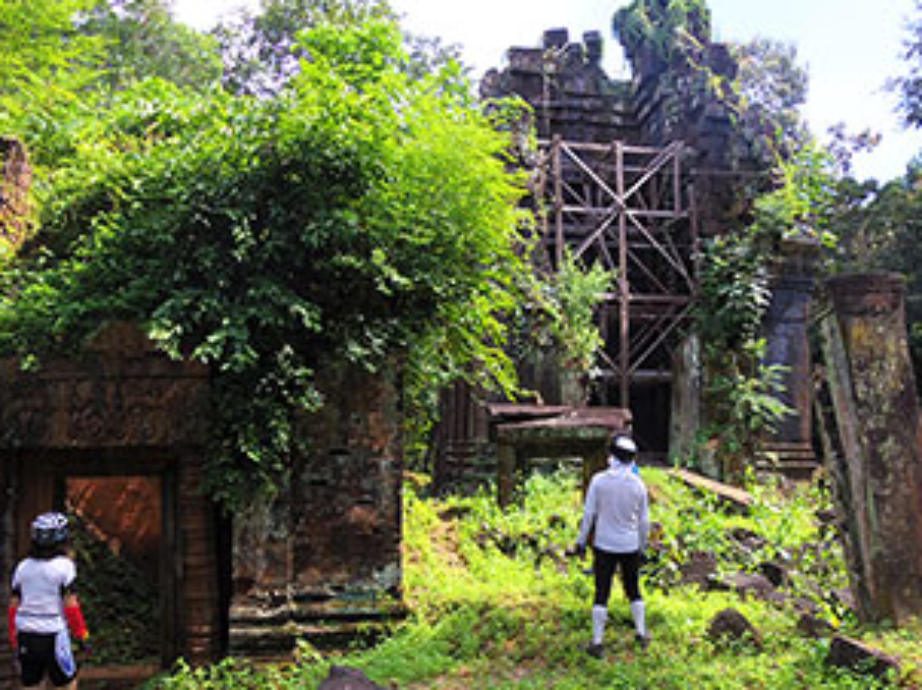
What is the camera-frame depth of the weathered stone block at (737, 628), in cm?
608.2
